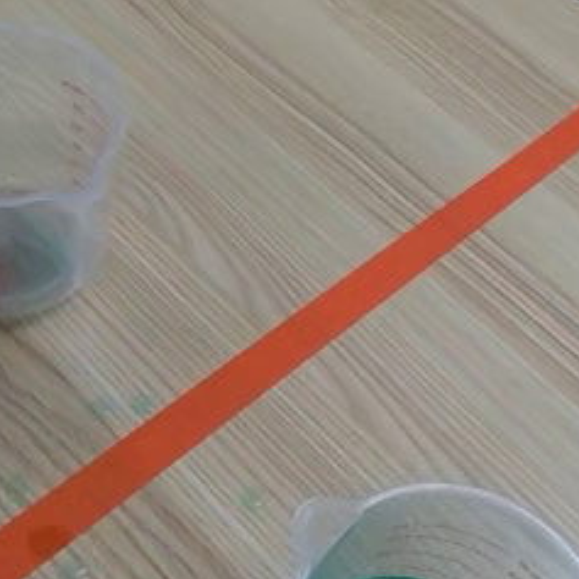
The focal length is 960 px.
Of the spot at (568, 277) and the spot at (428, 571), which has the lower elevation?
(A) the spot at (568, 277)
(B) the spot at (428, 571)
A
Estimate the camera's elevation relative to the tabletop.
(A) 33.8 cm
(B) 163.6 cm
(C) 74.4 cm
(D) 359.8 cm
A
